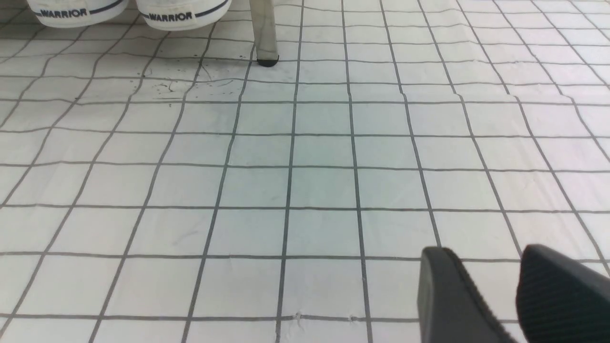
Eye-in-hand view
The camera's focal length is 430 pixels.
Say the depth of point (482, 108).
0.380 m
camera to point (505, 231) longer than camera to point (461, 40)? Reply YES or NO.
NO
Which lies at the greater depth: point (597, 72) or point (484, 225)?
point (597, 72)
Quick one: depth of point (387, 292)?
0.250 m
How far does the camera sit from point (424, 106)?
0.384 m
